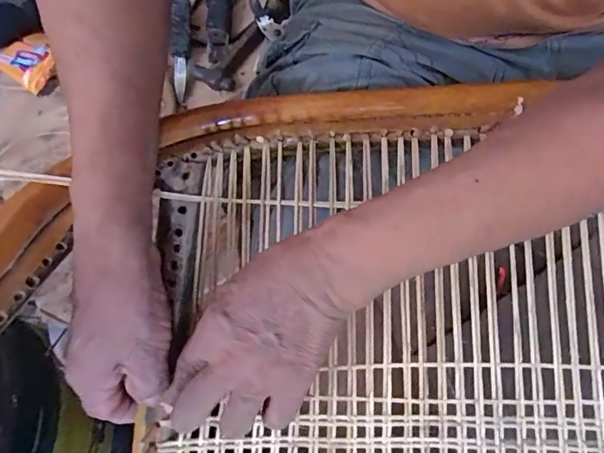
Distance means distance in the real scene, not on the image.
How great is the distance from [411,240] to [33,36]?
535 mm

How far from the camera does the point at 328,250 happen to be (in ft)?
0.887

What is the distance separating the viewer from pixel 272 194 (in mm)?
347

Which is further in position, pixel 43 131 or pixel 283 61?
pixel 43 131

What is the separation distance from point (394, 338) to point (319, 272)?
93 mm

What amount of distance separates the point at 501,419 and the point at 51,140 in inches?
19.87

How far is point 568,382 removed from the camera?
298mm

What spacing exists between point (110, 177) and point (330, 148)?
15.3 centimetres

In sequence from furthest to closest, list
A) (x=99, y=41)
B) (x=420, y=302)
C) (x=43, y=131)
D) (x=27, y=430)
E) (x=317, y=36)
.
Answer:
(x=43, y=131)
(x=27, y=430)
(x=317, y=36)
(x=420, y=302)
(x=99, y=41)

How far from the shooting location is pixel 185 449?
327 millimetres

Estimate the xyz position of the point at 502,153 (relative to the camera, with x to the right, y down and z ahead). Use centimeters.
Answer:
(10.8, -3.9, 23.2)

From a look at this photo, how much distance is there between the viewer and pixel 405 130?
0.339 meters

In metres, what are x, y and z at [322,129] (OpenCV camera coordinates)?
(0.017, -0.077, 0.353)

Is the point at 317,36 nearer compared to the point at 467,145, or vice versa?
the point at 467,145

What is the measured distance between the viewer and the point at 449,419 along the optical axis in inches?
12.22

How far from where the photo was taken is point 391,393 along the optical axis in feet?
1.046

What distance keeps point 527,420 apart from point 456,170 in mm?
181

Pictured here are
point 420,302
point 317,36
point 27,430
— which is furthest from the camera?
point 27,430

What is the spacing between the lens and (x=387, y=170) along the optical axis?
0.337 m

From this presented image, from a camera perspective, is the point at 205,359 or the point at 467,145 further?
the point at 467,145

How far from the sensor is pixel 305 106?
35.8 centimetres

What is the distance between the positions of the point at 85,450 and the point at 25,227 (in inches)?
13.21

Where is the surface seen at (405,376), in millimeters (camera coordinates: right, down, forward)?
(73, 102, 318)
